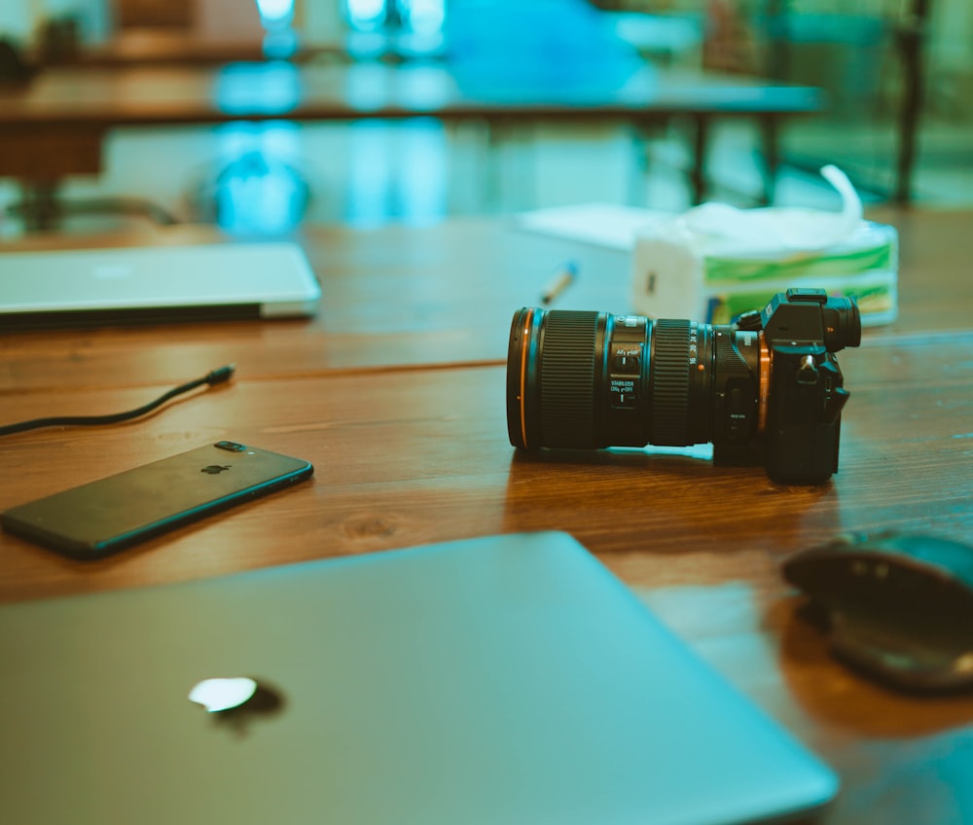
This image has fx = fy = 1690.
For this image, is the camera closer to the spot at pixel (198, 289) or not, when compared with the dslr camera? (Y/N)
N
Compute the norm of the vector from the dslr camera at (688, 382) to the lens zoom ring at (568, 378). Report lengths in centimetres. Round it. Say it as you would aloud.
seven centimetres
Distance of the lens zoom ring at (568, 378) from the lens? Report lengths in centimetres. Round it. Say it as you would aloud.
one hundred two centimetres
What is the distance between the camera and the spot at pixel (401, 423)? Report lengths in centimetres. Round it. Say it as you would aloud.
one hundred eleven centimetres
